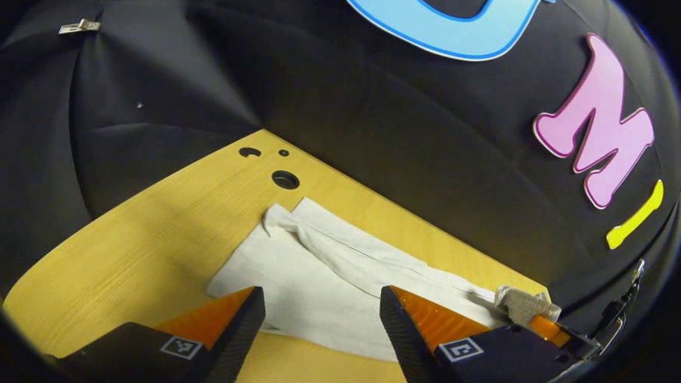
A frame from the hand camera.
From where the picture was taken, the wooden table at x=142, y=247 is about 20.7 centimeters away.
Point x=445, y=84 sits 32.0 centimeters from the camera.
The distance from the camera to point x=395, y=328 is 10.9 centimeters.
The direct distance between point x=273, y=164 and the wooden table at x=142, y=247 works out to 32.0 centimeters.
The 3D distance between point x=480, y=246 and point x=358, y=156 comes to 40.8 centimeters.
